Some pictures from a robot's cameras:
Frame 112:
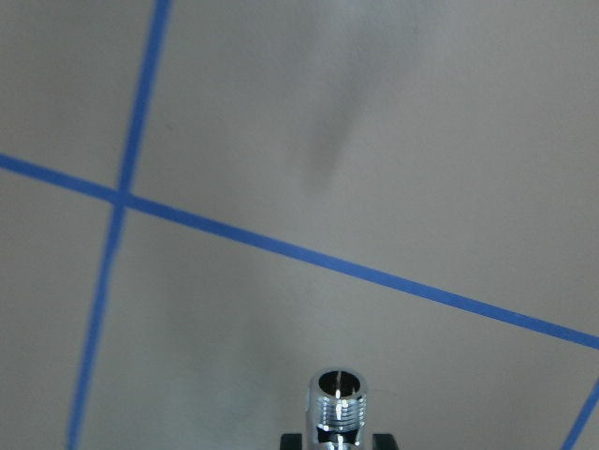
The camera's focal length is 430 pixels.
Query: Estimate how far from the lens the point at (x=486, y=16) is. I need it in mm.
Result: Approximately 287 mm.
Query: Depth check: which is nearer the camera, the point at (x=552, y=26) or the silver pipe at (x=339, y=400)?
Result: The silver pipe at (x=339, y=400).
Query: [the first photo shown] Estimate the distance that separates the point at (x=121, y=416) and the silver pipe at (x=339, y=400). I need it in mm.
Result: Approximately 278 mm.
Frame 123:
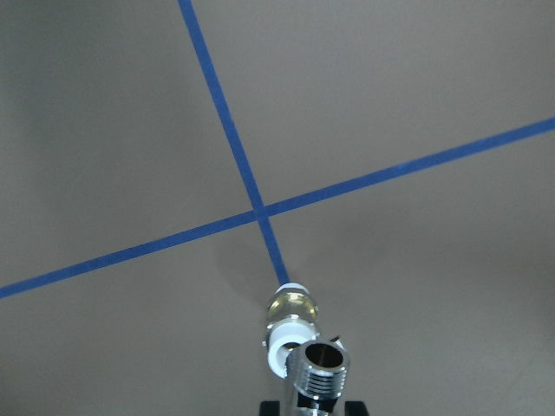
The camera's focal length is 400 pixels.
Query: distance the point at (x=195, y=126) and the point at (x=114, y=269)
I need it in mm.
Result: Approximately 142 mm.
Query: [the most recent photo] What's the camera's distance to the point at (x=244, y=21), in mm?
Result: Approximately 296 mm.
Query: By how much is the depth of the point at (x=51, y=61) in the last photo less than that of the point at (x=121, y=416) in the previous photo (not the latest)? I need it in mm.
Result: 49 mm.
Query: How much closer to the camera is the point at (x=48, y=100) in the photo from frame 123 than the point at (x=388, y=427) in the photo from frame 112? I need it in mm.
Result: 53 mm.
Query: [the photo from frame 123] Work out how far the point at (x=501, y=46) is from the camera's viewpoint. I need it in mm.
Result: Approximately 295 mm.
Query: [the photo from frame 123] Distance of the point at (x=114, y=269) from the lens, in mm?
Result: Approximately 341 mm.
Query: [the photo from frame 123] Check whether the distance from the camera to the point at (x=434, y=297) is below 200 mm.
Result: No.
